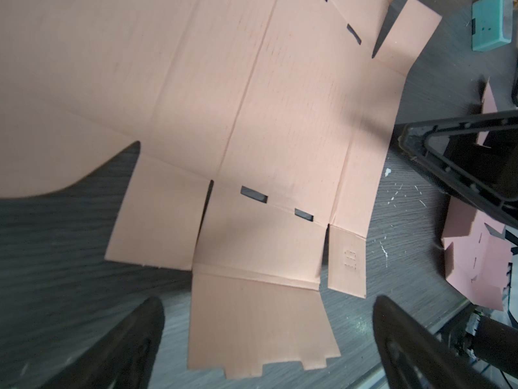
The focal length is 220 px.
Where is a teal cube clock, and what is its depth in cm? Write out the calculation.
Location: (491, 31)
Endpoints: (471, 25), (512, 25)
Size in the image = 512 - 471 = 41 px
Real size ≈ 6.0 cm
Distance from the camera = focal length * real size / size in the image = 220 * 6.0 / 41 = 32.2 cm
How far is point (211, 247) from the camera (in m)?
0.125
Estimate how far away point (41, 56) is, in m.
0.084
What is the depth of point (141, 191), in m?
0.105
